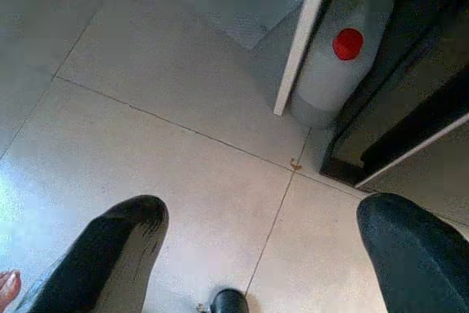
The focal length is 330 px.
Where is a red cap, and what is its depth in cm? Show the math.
Position in the image: (340, 55)
Endpoints: (337, 34), (358, 54)
Size in pixels = √((358 − 337)² + (54 − 34)²) = 29 px
Actual size ≈ 4.3 cm
Depth = focal length × actual size ÷ size in pixels = 330 × 4.3 ÷ 29 = 48.9 cm
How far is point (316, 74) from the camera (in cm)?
56.0
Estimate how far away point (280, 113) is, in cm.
70.6
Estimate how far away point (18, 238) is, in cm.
63.7
